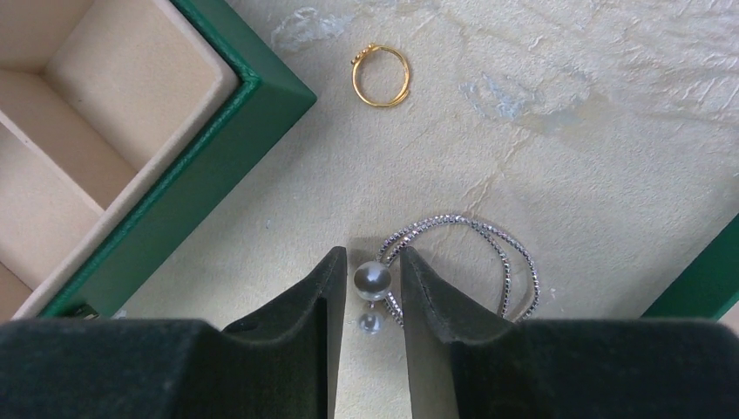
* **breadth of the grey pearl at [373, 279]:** 0.015 m
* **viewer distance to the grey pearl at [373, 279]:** 0.150 m
